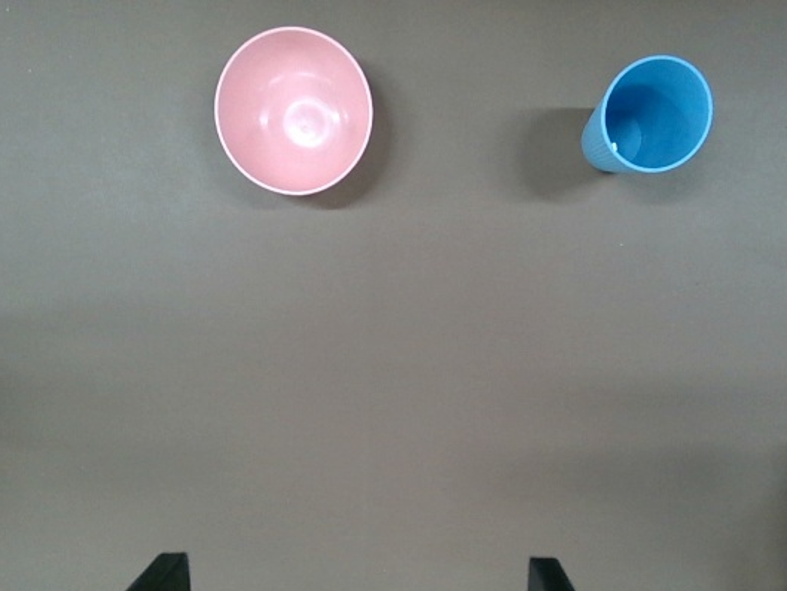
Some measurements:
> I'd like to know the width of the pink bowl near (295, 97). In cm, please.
13.7 cm
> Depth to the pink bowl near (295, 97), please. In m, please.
0.526 m
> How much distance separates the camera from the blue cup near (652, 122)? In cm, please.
50.3 cm
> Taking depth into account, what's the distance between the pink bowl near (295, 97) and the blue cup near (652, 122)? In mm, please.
321 mm
